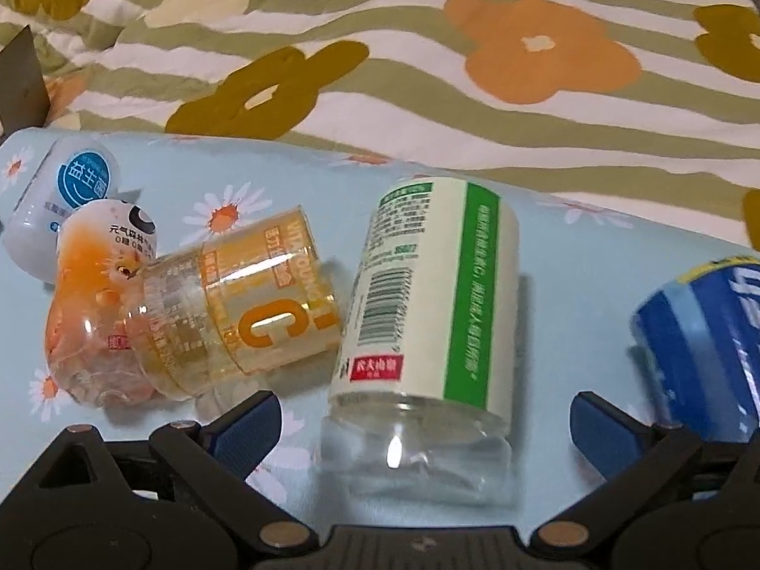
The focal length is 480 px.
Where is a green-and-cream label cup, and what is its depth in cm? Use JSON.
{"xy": [435, 331], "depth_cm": 14.1}
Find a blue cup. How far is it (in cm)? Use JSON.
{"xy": [734, 350], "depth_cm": 13.2}
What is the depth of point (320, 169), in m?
0.267
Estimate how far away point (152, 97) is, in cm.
67.6
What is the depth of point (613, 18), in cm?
64.9
